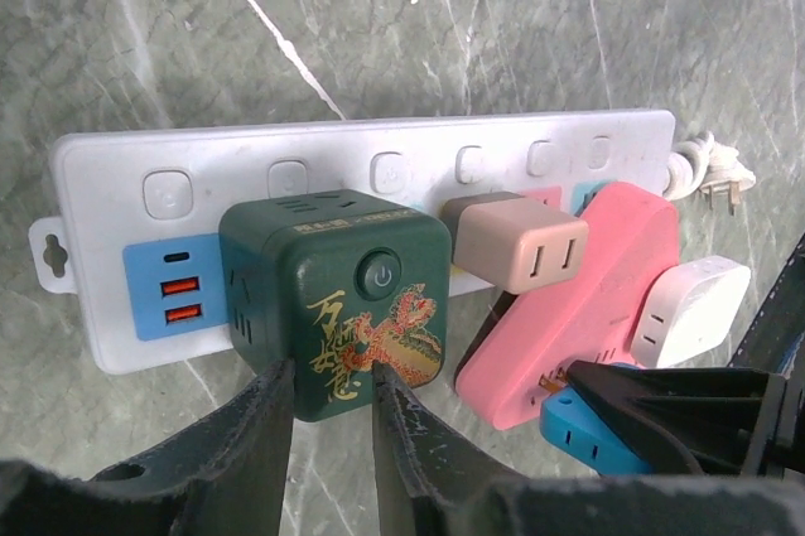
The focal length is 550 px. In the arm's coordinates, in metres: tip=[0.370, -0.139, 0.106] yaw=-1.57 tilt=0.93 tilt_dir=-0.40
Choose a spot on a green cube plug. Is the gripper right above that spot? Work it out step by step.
Green cube plug: pixel (338, 304)
Where the gripper would land: (328, 368)
Offset right in the image ≈ 0.001 m
Offset up in the image ≈ 0.018 m
Image right, in the arm's axes = (cos(yaw), sin(yaw)) = (cos(-1.57), sin(-1.57)) = (0.001, -1.000)
Image up, in the arm's axes = (-sin(yaw), cos(yaw)) = (1.000, 0.001)
Move = offset right × image right + offset up × image up = 0.001 × (0.001, -1.000) + 0.018 × (1.000, 0.001) = (0.018, -0.001) m
Target = tip + move = (0.370, -0.139) + (0.018, -0.001) = (0.388, -0.140) m
Length of the move = √(0.018² + (-0.001)²) = 0.018 m
Lined up (within 0.02 m)? 0.018 < 0.02, so yes
